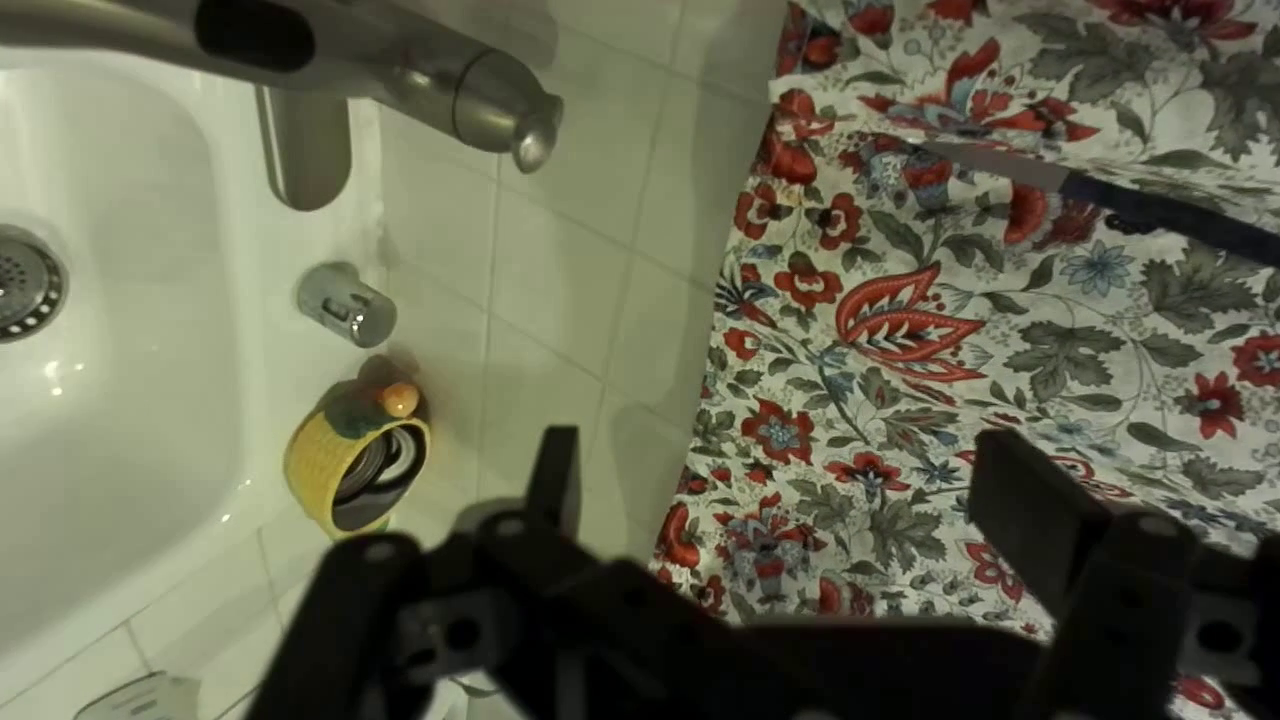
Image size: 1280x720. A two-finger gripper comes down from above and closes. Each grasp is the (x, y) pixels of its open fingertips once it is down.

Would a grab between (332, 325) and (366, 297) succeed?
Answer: No

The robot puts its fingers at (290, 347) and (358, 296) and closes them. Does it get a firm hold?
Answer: No

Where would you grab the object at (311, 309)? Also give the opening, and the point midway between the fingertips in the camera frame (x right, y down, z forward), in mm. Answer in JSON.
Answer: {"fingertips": [[314, 333], [380, 286]], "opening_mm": 61, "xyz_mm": [-218, -40, 543]}

